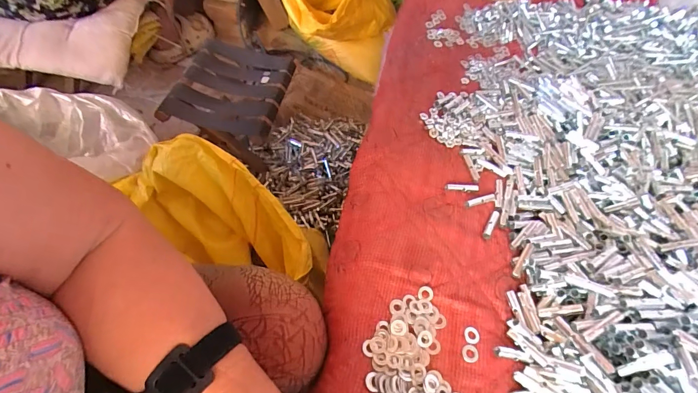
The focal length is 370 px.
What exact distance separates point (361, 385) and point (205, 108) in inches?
25.60

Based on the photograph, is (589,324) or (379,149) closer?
(589,324)

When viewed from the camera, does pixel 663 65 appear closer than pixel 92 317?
No

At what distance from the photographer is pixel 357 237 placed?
425 mm

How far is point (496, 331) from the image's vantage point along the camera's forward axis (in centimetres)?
37.5

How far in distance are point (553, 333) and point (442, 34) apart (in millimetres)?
544

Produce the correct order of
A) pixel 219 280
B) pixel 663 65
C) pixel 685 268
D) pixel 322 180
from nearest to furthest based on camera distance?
pixel 219 280 < pixel 685 268 < pixel 663 65 < pixel 322 180

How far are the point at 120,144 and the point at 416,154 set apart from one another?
1.711 ft

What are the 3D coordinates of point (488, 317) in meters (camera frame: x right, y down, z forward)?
(0.146, 0.126, 0.381)

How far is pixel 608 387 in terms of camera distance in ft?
1.101

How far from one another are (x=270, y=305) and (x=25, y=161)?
8.05 inches

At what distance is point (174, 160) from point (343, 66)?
850 mm

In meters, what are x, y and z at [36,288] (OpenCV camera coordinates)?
(-0.218, 0.064, 0.254)

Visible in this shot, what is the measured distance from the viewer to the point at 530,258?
41.9cm

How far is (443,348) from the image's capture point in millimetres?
357

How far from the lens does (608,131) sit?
51.5 centimetres

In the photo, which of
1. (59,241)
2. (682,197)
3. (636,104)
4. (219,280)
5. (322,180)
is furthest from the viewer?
(322,180)

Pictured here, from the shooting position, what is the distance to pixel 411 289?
0.386 metres

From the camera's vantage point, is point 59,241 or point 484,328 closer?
point 59,241

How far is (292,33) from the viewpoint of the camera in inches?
47.12

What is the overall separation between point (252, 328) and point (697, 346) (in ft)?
1.323

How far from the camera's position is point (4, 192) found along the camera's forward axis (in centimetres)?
21.2

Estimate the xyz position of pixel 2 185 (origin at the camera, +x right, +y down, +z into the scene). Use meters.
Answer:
(-0.200, -0.007, 0.211)
